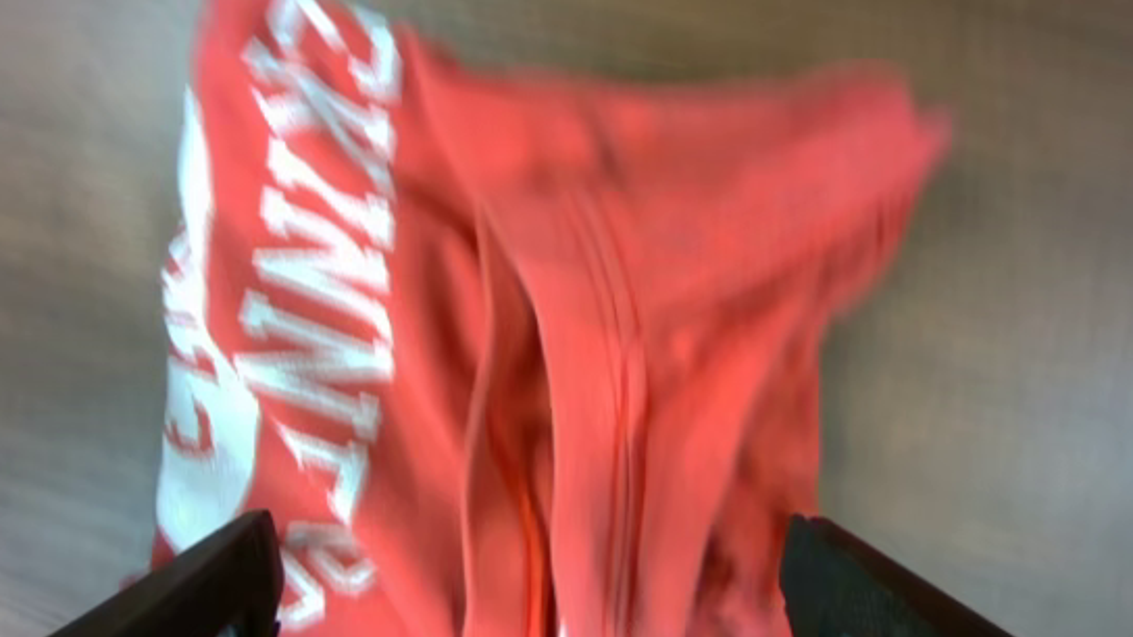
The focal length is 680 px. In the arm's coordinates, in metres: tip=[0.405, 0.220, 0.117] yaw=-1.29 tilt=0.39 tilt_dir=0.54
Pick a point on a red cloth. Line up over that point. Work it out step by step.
Red cloth: pixel (378, 319)
Spot straight below the gripper: (578, 417)
Gap right in the image ≈ -0.059 m
Gap up in the image ≈ 0.023 m
Image right, in the arm's axes = (cos(yaw), sin(yaw)) = (cos(-1.29), sin(-1.29)) = (0.277, -0.961)
Image up, in the arm's axes = (-sin(yaw), cos(yaw)) = (0.961, 0.277)
Move = gap right × image right + gap up × image up = -0.059 × (0.277, -0.961) + 0.023 × (0.961, 0.277) = (0.006, 0.063) m
New position = tip + move = (0.405, 0.220) + (0.006, 0.063) = (0.411, 0.283) m
Length of the move = √(0.006² + 0.063²) = 0.063 m
Lined up already (within 0.02 m)? 0.063 ≥ 0.02, so no
